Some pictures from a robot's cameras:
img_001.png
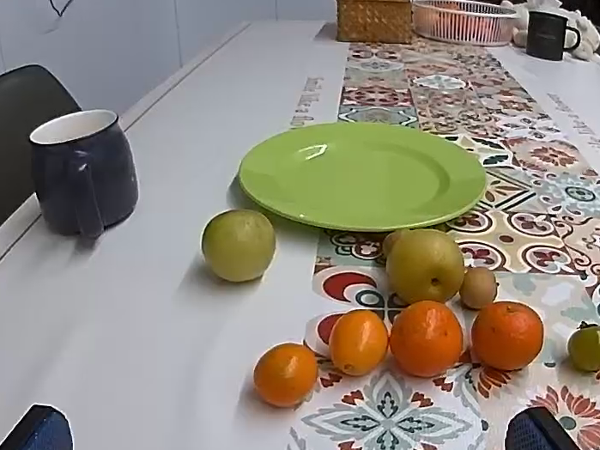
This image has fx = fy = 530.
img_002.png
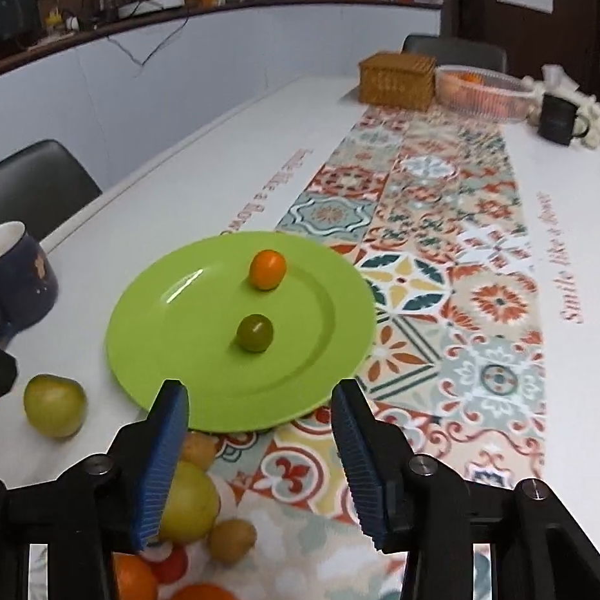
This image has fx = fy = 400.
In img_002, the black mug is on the left.
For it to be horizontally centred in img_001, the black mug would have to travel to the right.
